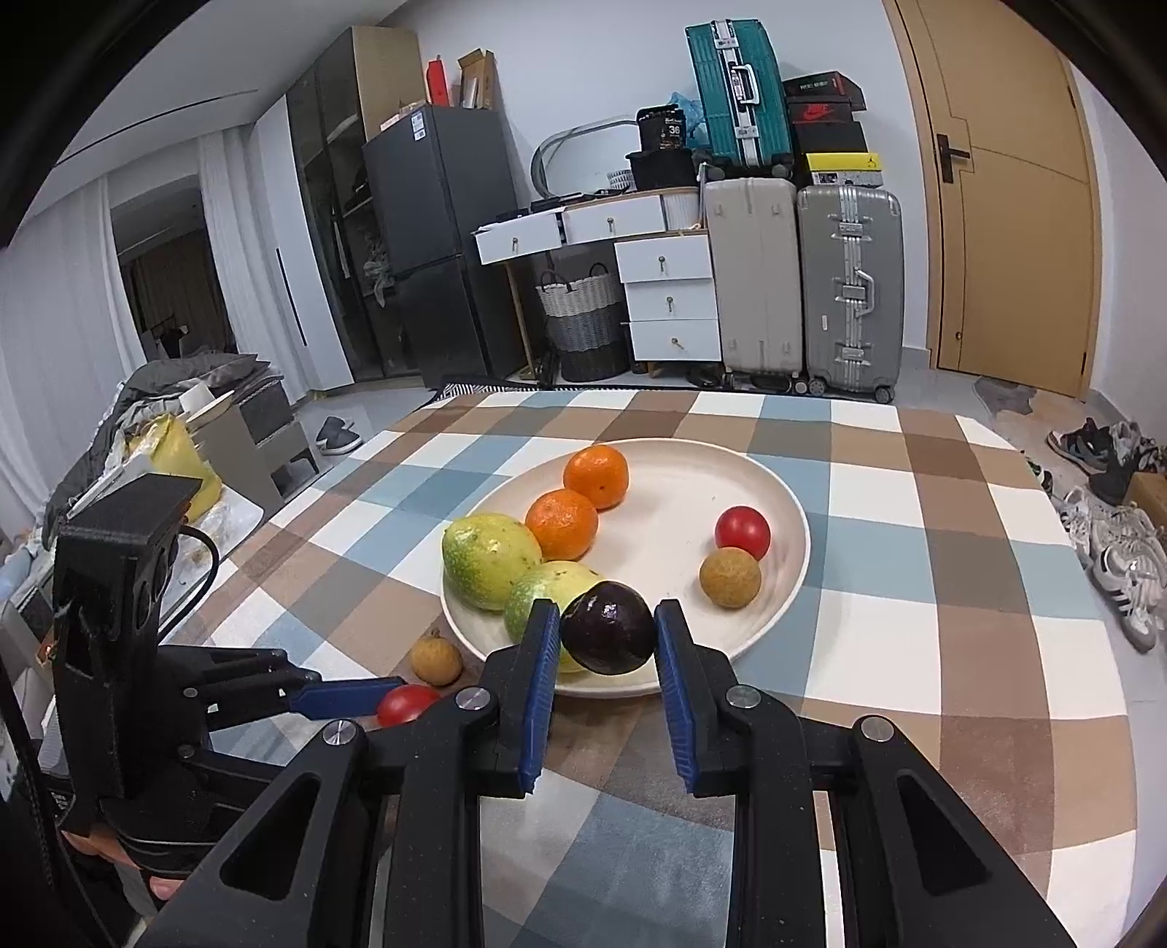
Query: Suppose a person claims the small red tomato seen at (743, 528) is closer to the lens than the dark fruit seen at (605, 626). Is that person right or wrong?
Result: wrong
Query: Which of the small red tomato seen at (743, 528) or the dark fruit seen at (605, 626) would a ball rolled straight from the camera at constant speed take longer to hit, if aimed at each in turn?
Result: the small red tomato
